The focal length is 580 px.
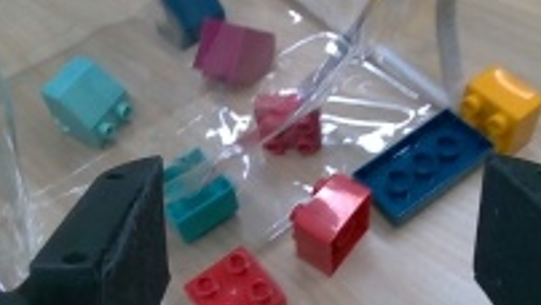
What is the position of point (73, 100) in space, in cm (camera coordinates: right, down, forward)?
(-10.2, -2.7, 30.3)

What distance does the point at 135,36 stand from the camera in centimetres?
37.0

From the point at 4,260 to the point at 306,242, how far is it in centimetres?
14.4

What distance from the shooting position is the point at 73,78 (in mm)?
307

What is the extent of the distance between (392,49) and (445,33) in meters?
0.066

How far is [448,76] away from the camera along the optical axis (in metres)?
0.289

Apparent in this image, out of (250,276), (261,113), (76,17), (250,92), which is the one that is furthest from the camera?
(76,17)

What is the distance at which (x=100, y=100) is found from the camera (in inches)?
12.19

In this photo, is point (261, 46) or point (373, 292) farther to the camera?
point (261, 46)

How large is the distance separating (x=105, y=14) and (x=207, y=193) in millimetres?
181

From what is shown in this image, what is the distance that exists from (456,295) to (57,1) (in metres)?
0.320

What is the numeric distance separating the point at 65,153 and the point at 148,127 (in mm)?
47

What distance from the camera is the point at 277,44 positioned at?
35.0 cm

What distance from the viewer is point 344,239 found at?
25.2 centimetres

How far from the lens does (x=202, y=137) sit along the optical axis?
0.313 meters

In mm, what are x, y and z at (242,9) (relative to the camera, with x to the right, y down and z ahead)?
(-18, -92, 375)

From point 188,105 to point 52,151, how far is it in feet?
0.258

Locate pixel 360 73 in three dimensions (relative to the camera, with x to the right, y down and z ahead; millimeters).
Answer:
(51, -45, 329)

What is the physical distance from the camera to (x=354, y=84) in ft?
1.064

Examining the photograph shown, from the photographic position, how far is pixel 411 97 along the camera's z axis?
0.315 meters

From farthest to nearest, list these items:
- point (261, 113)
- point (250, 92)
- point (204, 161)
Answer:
point (250, 92)
point (204, 161)
point (261, 113)

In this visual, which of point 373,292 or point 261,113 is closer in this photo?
point 373,292

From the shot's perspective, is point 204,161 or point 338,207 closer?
point 338,207
